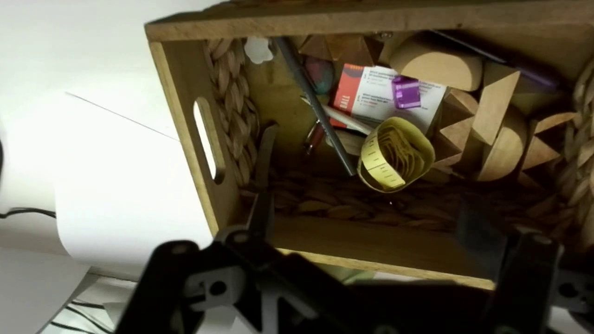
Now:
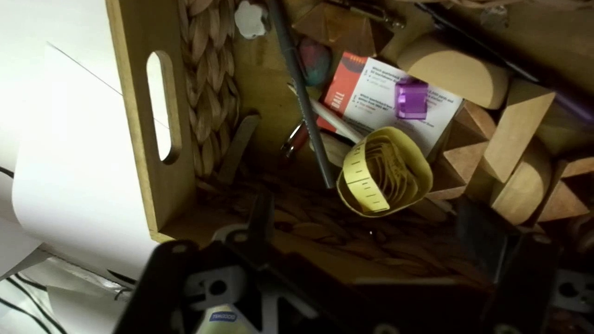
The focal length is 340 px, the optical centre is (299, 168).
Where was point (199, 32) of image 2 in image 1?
[223, 71]
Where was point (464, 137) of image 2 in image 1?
[454, 114]
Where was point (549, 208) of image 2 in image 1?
[529, 158]
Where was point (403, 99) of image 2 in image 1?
[400, 94]
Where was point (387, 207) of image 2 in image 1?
[403, 182]
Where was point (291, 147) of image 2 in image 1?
[310, 146]
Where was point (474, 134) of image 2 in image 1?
[462, 111]
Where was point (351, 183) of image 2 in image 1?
[370, 169]
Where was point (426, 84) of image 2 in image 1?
[416, 80]
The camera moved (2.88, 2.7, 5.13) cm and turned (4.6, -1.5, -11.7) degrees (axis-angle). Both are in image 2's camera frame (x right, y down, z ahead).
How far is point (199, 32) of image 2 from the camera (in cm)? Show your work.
Same point in image 1: (223, 71)
Lens distortion: small
With the camera's turn undone = (223, 71) rotated by (-4.6, 1.5, 11.7) degrees = (252, 88)
Parallax in y = 88 - 32 = 56 px
Pixels from centre = 88 - 168 = -80 px
Depth = (focal length * move down - pixels from centre * move ahead) / parallax = (340 * 2.7 - (-80) * 5.13) / 56 = (918 - (-410.4)) / 56 = 1328.4 / 56 = 23.7 cm
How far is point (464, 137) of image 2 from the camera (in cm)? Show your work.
Same point in image 1: (454, 114)
Lens distortion: small
With the camera's turn undone = (454, 114) rotated by (-4.6, 1.5, 11.7) degrees = (469, 175)
Parallax in y = 175 - 137 = 38 px
Pixels from centre = 175 - 168 = 7 px
Depth = (focal length * move down - pixels from centre * move ahead) / parallax = (340 * 2.7 - 7 * 5.13) / 38 = (918 - 35.91) / 38 = 882.09 / 38 = 23.2 cm
